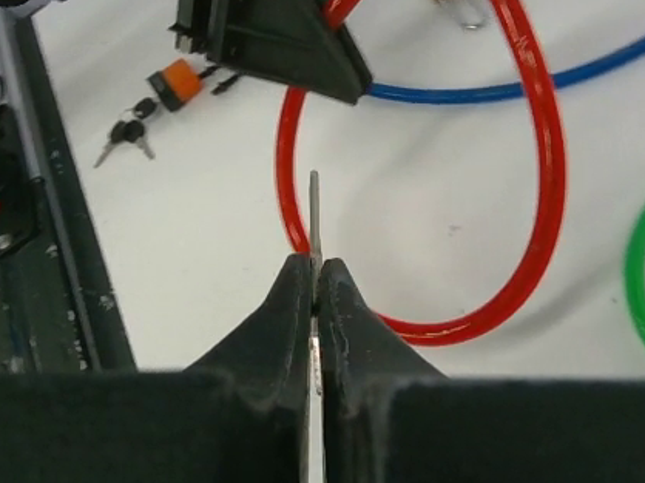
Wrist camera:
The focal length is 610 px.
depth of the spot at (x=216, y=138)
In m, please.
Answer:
0.549 m
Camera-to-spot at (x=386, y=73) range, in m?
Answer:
0.506 m
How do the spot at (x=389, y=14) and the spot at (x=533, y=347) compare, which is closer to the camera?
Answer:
The spot at (x=533, y=347)
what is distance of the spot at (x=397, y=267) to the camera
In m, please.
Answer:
0.437 m
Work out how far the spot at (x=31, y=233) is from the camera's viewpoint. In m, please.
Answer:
0.579 m
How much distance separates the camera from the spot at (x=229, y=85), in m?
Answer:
0.564 m
